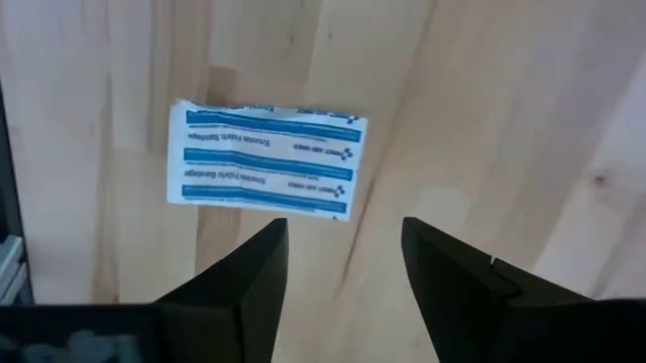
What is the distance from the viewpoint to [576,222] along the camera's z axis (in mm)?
161

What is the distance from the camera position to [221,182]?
162mm

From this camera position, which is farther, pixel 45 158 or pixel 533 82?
pixel 45 158

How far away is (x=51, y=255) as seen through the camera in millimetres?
198

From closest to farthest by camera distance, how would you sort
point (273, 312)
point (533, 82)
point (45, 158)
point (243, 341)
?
point (243, 341) < point (273, 312) < point (533, 82) < point (45, 158)

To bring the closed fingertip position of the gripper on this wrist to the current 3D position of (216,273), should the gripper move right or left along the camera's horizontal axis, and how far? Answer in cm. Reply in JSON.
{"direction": "left", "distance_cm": 3.3}

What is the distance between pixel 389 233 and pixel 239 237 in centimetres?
8.0

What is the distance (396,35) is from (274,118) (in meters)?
0.063

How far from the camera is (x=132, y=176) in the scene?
0.570 ft

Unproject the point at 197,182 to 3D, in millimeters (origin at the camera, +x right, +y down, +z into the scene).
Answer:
(-61, 0, 162)

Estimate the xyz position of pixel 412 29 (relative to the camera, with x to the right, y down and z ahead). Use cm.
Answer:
(3.8, -6.3, 13.6)

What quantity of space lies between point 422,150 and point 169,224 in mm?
140

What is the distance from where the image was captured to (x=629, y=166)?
0.489 feet

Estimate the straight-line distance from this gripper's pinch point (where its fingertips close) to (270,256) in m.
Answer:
0.038

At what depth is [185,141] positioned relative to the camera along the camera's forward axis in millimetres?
155

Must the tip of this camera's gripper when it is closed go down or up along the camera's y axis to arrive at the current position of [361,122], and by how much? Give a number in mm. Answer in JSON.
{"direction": "up", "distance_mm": 45}

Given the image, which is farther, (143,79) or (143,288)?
(143,288)

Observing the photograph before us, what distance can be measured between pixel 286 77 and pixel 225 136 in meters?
0.039

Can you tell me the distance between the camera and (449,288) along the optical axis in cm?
8.1

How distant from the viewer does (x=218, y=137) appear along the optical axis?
0.154m

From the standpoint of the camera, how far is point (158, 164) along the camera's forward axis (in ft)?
0.557

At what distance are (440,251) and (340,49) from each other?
0.316 feet

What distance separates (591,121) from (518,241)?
6.4 centimetres

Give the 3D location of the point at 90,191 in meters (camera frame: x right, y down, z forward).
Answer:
(-0.127, 0.005, 0.179)

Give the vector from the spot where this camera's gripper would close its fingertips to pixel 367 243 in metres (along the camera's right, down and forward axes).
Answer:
(0.014, 0.014, 0.066)

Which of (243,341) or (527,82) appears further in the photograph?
(527,82)

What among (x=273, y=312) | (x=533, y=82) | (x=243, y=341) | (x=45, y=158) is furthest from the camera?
(x=45, y=158)
